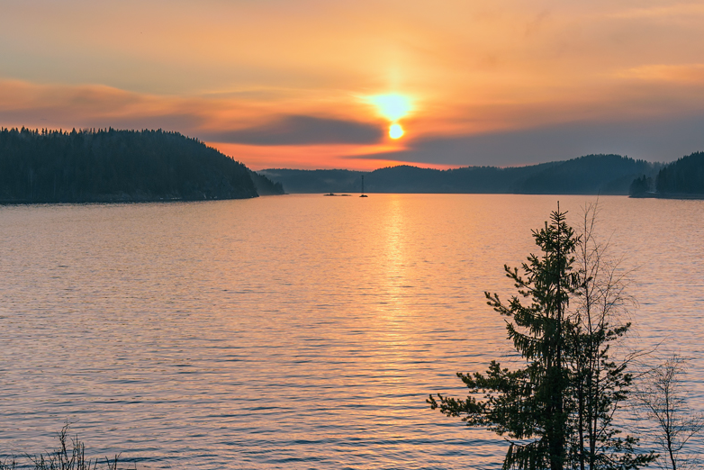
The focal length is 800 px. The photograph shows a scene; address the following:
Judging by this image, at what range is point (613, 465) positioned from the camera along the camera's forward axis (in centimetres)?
2391

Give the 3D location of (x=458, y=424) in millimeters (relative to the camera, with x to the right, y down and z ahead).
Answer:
(4622, 8205, 33857)

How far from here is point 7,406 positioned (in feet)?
115

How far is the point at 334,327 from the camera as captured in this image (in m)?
56.4

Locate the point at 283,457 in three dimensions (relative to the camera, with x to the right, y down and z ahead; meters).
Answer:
(-2.48, 8.26, 29.31)

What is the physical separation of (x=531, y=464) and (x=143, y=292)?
53395 millimetres

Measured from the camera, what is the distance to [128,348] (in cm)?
4810

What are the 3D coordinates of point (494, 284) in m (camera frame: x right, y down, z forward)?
(14.39, 5.10, 79.05)

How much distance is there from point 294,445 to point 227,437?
9.62 ft

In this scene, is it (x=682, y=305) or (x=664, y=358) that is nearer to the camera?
(x=664, y=358)

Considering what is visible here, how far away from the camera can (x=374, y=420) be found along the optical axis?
1355 inches

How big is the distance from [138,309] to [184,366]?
19.6 metres

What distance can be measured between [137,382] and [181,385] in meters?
2.28

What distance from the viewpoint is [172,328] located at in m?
54.9

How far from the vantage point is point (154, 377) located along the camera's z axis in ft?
136

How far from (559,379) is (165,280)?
62297 mm

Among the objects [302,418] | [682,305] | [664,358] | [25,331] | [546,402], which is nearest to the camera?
[546,402]

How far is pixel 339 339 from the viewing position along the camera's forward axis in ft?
170

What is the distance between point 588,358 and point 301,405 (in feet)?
53.8

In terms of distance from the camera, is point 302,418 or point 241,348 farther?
point 241,348

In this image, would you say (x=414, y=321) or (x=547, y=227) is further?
(x=414, y=321)

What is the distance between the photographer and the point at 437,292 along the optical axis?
75.1m

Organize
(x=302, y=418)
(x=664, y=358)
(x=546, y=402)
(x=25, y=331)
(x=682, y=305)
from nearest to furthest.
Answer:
(x=546, y=402) → (x=302, y=418) → (x=664, y=358) → (x=25, y=331) → (x=682, y=305)
